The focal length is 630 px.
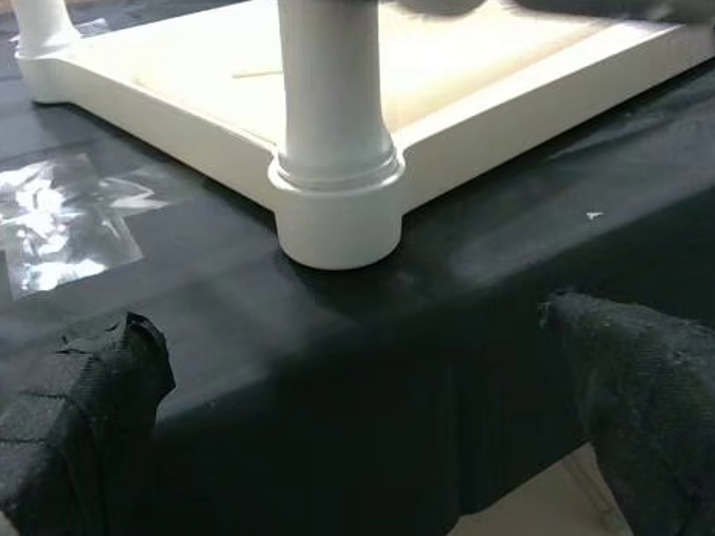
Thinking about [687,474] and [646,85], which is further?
[646,85]

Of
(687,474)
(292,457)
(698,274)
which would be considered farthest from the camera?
(698,274)

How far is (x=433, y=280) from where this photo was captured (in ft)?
0.735

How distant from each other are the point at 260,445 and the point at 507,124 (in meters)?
0.178

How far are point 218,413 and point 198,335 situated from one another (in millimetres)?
35

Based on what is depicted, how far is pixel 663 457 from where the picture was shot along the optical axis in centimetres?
7.7

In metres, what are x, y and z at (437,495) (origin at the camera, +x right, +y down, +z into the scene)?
(0.027, 0.078, 0.218)

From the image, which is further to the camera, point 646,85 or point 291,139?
point 646,85

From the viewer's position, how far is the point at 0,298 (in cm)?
22.4

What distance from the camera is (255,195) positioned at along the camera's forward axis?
271 mm

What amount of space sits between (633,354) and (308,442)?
0.121 metres

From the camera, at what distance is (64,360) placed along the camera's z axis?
0.081m

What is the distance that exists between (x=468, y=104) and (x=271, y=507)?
18.1 cm

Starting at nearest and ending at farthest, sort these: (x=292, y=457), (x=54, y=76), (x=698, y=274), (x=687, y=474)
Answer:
(x=687, y=474), (x=292, y=457), (x=698, y=274), (x=54, y=76)

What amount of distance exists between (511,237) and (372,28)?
0.318 feet

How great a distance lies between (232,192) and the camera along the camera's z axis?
293mm

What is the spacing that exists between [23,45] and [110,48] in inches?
2.48

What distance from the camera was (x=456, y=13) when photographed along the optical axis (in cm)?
16.3

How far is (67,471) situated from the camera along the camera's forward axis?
0.067m

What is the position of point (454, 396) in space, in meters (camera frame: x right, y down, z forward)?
(0.032, 0.042, 0.210)

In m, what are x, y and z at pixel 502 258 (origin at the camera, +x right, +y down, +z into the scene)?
(0.053, -0.003, 0.234)

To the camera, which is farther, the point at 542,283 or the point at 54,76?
the point at 54,76

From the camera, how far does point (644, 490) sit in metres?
0.080
